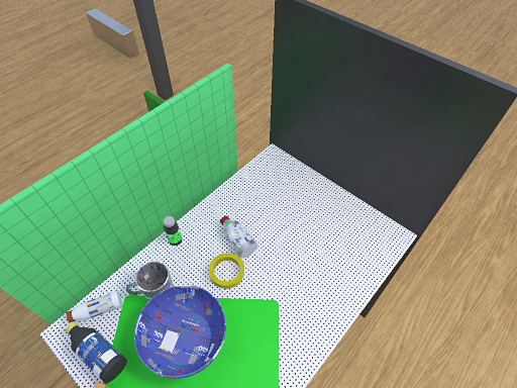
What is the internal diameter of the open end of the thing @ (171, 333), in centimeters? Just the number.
21.9
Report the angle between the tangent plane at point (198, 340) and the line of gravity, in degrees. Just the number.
90
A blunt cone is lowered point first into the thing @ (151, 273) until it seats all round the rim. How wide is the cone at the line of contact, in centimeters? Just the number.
8.1
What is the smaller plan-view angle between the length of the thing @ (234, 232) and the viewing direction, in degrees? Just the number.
37
